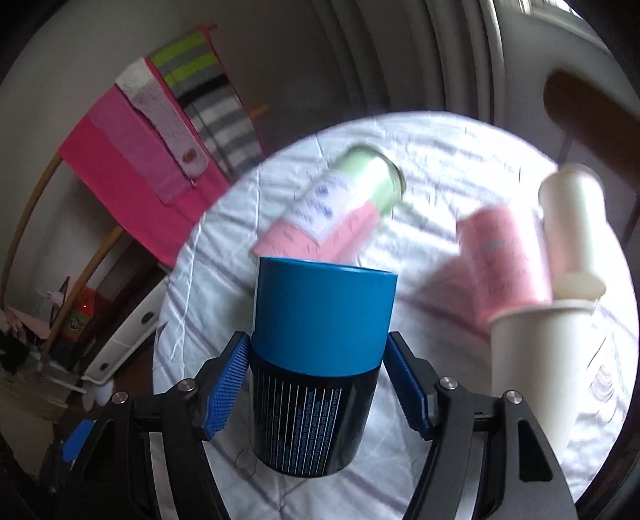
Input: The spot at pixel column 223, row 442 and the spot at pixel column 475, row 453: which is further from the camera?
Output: The spot at pixel column 223, row 442, it's more distant.
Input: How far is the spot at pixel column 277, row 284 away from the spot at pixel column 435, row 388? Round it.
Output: Around 7 centimetres, point to point.
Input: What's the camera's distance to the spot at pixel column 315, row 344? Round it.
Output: Roughly 9 centimetres.
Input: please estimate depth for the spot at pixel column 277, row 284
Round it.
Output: Around 9 centimetres.
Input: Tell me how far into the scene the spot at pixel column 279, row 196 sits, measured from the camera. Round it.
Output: Approximately 29 centimetres.
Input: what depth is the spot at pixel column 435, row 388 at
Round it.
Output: Roughly 7 centimetres.
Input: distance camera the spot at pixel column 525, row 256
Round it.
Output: Somewhere near 10 centimetres.
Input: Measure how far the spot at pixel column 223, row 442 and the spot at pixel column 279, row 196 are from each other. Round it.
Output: 27 centimetres or so.
